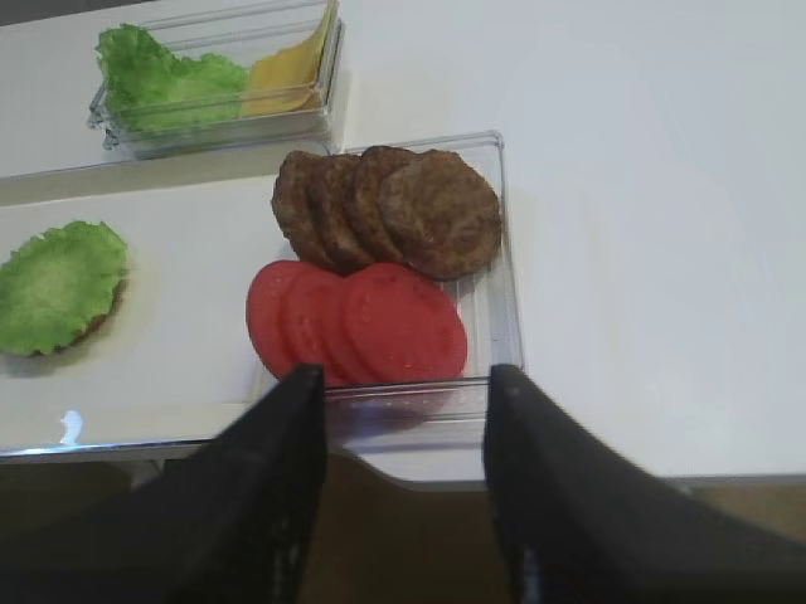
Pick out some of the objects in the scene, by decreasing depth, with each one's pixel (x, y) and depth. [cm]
clear plastic tray: [246, 35], 60.1 cm
yellow cheese slice: [297, 66], 53.0 cm
green lettuce leaf: [139, 73], 51.5 cm
green lettuce leaf: [53, 287], 45.2 cm
brown burger patty: [96, 322], 45.0 cm
white cutting board: [178, 335], 43.0 cm
brown burger patty: [377, 162], 40.1 cm
clear plastic tray: [485, 300], 39.9 cm
brown burger patty: [445, 218], 39.9 cm
brown burger patty: [331, 183], 39.0 cm
brown burger patty: [290, 203], 37.7 cm
red tomato slice: [397, 321], 36.1 cm
red tomato slice: [306, 297], 35.2 cm
red tomato slice: [267, 290], 34.4 cm
red tomato slice: [344, 356], 33.8 cm

